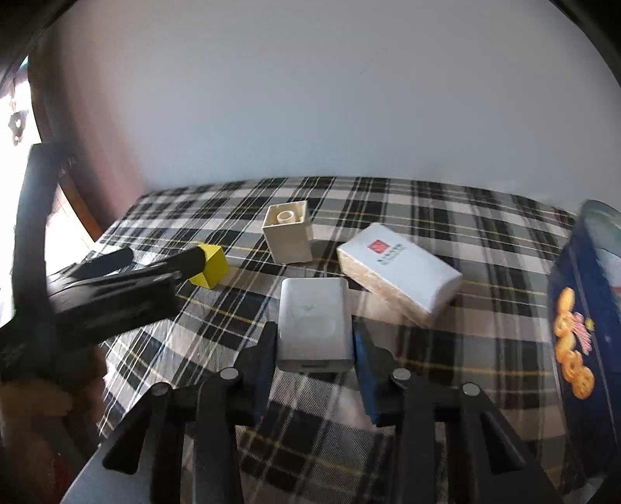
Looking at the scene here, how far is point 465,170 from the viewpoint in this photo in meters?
0.23

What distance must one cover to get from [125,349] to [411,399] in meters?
0.22

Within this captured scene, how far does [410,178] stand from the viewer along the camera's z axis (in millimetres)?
266

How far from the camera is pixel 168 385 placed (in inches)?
2.55

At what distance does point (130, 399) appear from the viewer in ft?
0.40

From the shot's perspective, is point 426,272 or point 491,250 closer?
point 426,272

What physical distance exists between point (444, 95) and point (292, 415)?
1.038 ft

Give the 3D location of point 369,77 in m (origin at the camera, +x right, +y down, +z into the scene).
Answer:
(0.062, -0.209, 0.195)

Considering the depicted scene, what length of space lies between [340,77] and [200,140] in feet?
0.80

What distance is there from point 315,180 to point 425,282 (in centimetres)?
21.8

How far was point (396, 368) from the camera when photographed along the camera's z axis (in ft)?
0.26

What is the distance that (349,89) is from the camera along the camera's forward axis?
214 mm

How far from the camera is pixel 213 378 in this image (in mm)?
71

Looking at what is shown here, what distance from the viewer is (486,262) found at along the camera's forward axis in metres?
0.16

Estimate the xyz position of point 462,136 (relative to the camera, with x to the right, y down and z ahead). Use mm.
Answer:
(172, -150, 204)

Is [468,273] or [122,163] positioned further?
[122,163]

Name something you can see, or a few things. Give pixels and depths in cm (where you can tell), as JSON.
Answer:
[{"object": "plaid cloth", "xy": [446, 202], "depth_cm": 22.5}, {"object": "blue cookie tin", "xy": [582, 341]}, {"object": "flat grey box", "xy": [313, 322], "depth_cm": 11.1}, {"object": "white packet", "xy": [400, 268], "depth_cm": 14.1}, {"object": "cube", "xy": [214, 268], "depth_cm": 18.7}]

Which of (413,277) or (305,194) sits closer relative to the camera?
(413,277)
